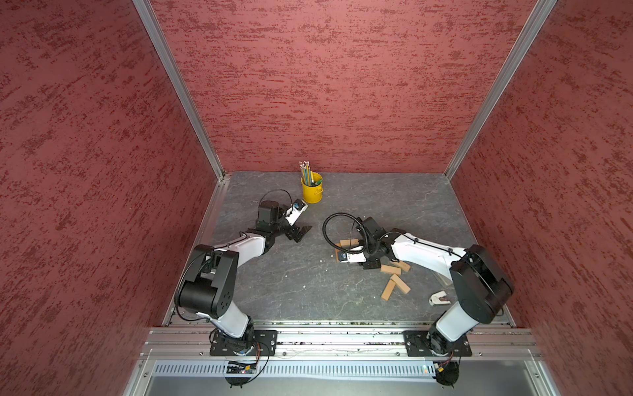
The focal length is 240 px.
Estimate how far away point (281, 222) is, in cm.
81.8
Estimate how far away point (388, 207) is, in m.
1.113
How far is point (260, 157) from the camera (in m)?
1.197
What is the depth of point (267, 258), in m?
0.943
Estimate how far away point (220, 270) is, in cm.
47.6
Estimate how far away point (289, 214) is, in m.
0.820
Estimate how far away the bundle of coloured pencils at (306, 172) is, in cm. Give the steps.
Opposite edges: (304, 160), (309, 185)
Actual size ≈ 11.2 cm
Size in the image = sqrt((309 - 304)^2 + (185 - 160)^2) = 25 px
Distance = focal length * actual size / size in the image = 240 * 11.2 / 25 = 107.5 cm
